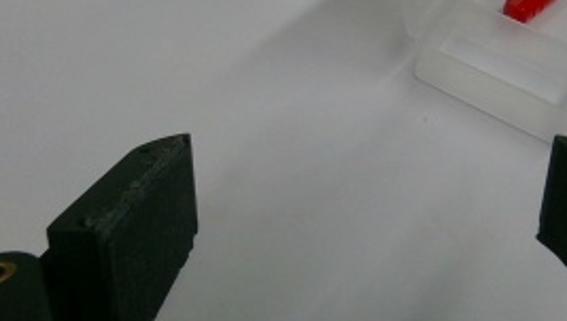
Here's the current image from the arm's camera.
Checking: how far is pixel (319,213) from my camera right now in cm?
16.7 centimeters.
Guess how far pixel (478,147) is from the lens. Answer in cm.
18.3 centimeters.
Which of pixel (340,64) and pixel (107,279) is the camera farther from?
Pixel (340,64).
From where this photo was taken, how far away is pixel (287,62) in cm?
20.9 centimeters.
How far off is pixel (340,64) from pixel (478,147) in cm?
7.1 centimeters.
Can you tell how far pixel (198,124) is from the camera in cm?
18.9 centimeters.
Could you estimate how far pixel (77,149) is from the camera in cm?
18.2 centimeters.
